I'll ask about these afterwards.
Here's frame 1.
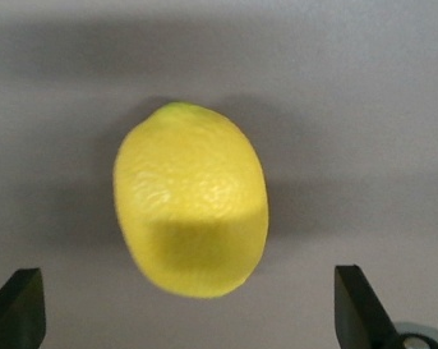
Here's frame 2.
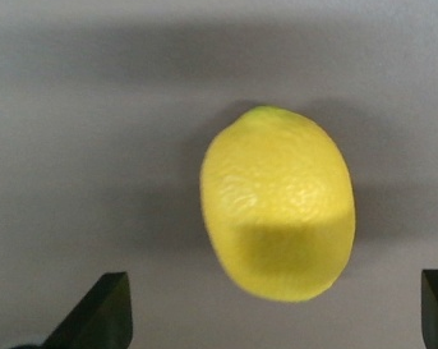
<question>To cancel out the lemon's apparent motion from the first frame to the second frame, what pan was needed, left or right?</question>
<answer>right</answer>
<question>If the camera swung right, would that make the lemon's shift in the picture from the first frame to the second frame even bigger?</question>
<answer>no</answer>
